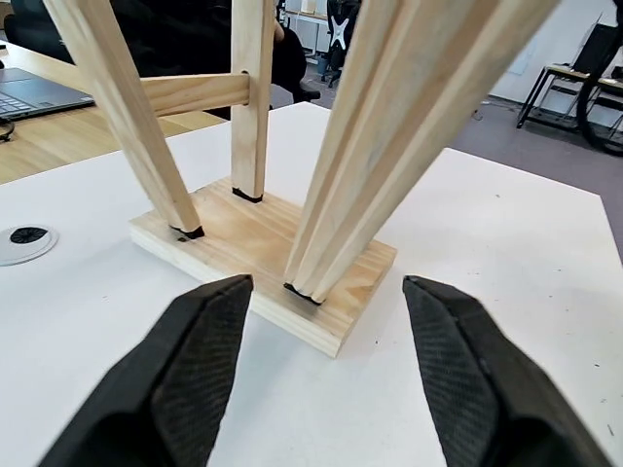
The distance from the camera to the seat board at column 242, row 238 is 288 millimeters.
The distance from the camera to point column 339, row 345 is 223 millimeters.
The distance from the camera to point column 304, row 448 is 187 millimeters.
